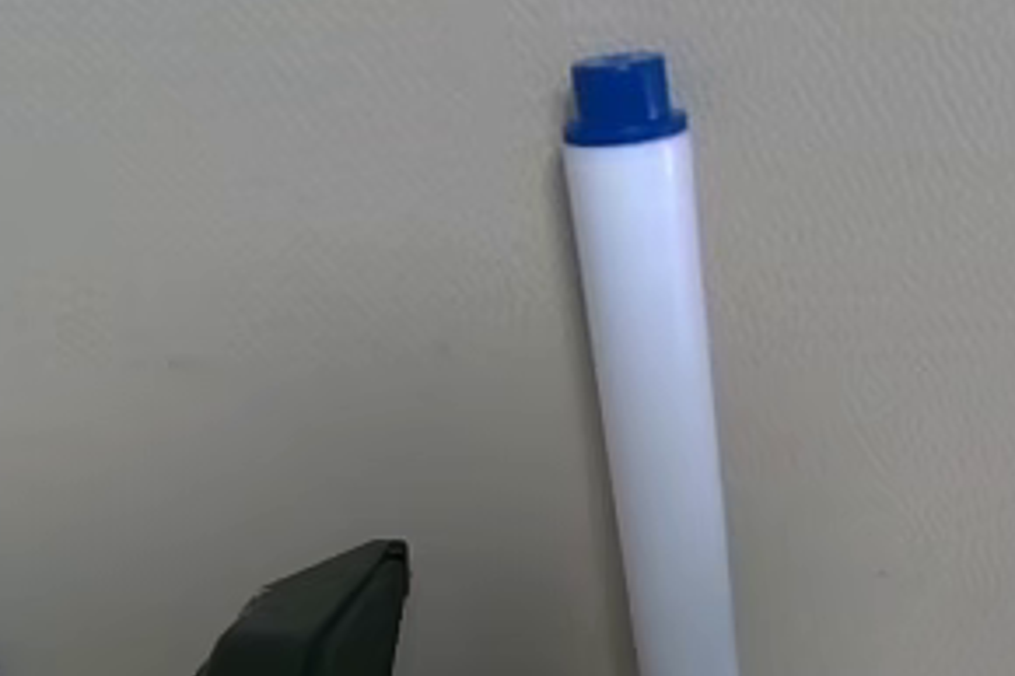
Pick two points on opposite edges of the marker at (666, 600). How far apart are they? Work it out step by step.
Actual span ≈ 1.0 cm
Opposite edges: (626, 605), (734, 592)
Span in the image = √((734 − 626)² + (605 − 592)²) = 109 px
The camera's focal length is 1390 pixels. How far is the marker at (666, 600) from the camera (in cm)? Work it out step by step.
Depth = focal length × actual span ÷ span in the image = 1390 × 1.0 ÷ 109 = 12.8 cm
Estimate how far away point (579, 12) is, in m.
0.11
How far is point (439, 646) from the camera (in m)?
0.14
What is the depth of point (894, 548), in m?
0.13
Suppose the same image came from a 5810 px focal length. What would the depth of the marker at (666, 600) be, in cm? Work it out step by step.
Depth = focal length × actual span ÷ span in the image = 5810 × 1.0 ÷ 109 = 53.3 cm
